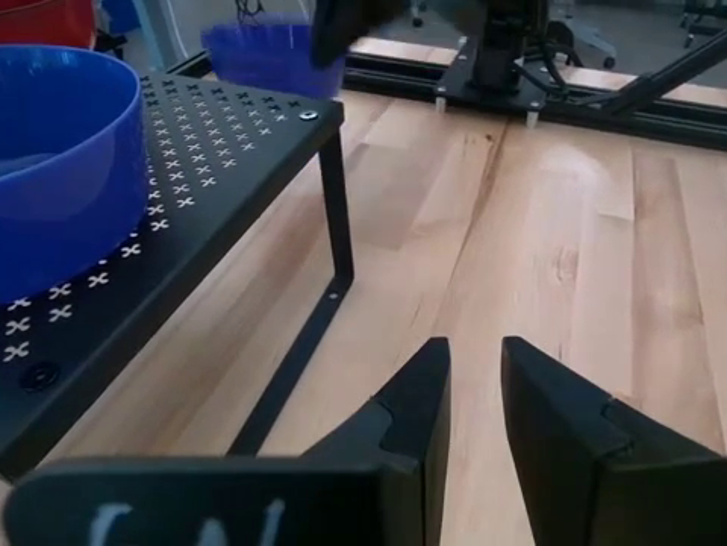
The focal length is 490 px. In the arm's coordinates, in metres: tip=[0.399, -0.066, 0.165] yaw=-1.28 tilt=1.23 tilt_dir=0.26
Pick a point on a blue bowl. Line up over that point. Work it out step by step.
Blue bowl: at (21, 152)
Spot straight below the gripper: below the image
Error right in the image ~ -0.187 m
Error up in the image ~ 0.124 m
Image right, in the arm's axes = (cos(yaw), sin(yaw)) = (cos(-1.28), sin(-1.28)) = (0.287, -0.958)
Image up, in the arm's axes = (-sin(yaw), cos(yaw)) = (0.958, 0.287)
Move = error right * image right + error up * image up = -0.187 * (0.287, -0.958) + 0.124 * (0.958, 0.287) = (0.065, 0.215) m
Target = tip + move = (0.399, -0.066) + (0.065, 0.215) = (0.464, 0.149) m
Distance to move = sqrt(0.065**2 + 0.215**2) = 0.225 m
Lined up before the move (within 0.02 m)? 0.225 >= 0.02, so no
